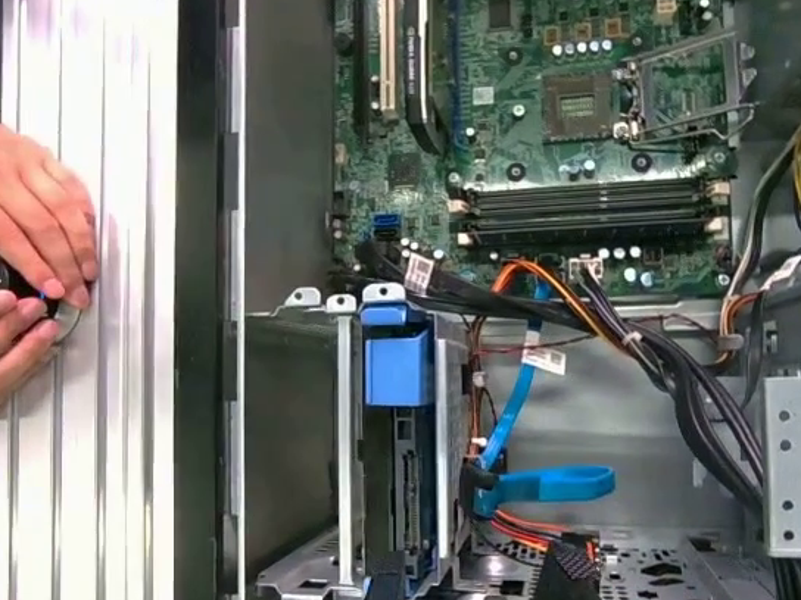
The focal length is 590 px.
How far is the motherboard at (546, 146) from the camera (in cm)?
36.2
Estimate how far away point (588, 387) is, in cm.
36.7
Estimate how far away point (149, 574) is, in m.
0.423
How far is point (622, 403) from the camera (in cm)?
36.3
